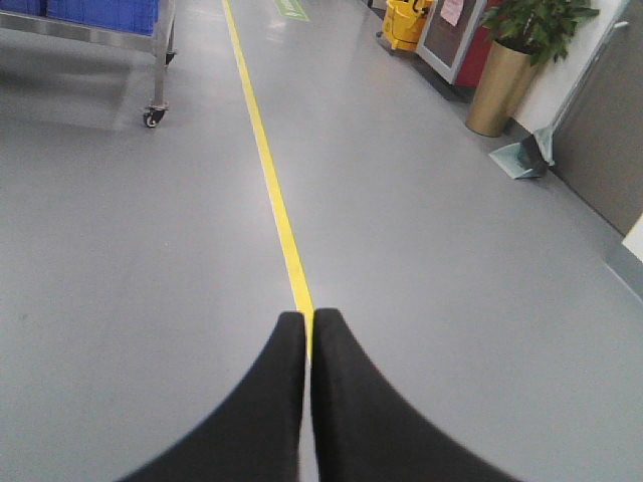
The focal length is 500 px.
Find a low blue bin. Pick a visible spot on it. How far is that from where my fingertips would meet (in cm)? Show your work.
Where the fingertips would meet: pixel (311, 342), depth ≈ 12.0 cm
Low blue bin: pixel (124, 20), depth ≈ 201.4 cm
Ahead = object depth - fingertip depth = 201.4 - 12.0 = 189.4 cm
Right of the fingertips ≈ -75.0 cm
Down from the fingertips ≈ -83.1 cm
Distance = √(ahead² + right² + down²) = √(189.4² + (-75.0)² + (-83.1)²) = 220.0 cm
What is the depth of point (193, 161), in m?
2.076
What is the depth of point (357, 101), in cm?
308.2
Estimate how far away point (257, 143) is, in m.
2.335
